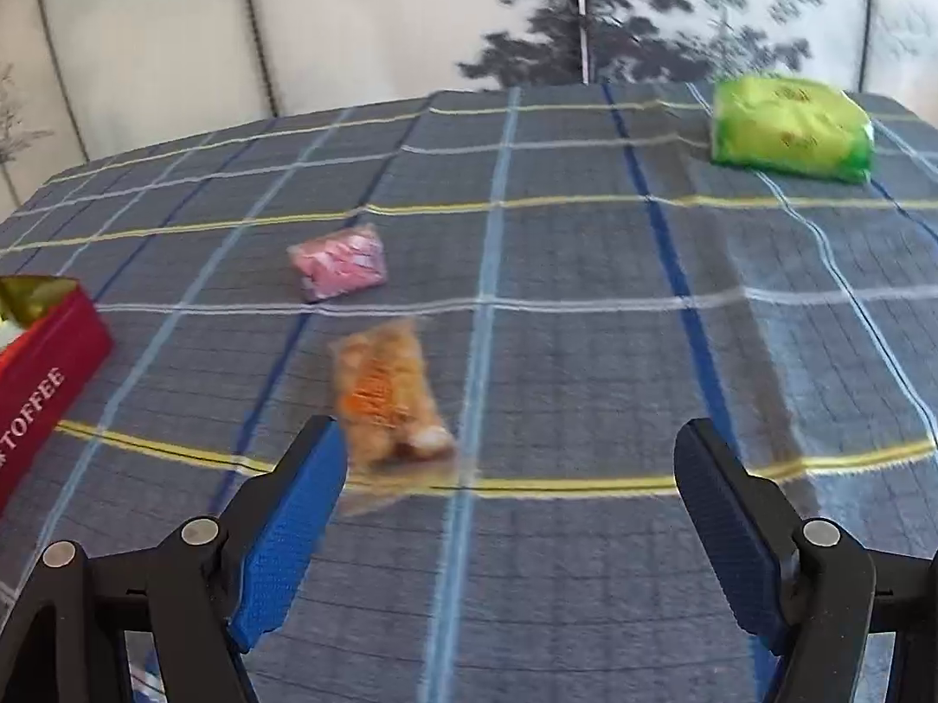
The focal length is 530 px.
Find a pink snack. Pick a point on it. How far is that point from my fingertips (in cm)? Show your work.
Where the fingertips would meet: at (512, 428), depth: about 12.9 cm
Pink snack: at (337, 263), depth: about 28.7 cm
Forward = object depth - fingertip depth = 28.7 - 12.9 = 15.8 cm
Right of the fingertips: about -9.6 cm
Down from the fingertips: about -4.7 cm
Distance = sqrt(forward^2 + right^2 + down^2) = sqrt(15.8^2 + (-9.6)^2 + (-4.7)^2) = 19.1 cm
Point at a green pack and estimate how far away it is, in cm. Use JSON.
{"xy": [792, 129], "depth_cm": 35.6}
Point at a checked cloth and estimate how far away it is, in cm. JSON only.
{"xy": [593, 560], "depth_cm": 16.4}
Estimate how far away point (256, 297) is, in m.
0.307
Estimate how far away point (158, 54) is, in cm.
71.3
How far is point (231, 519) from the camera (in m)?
0.071
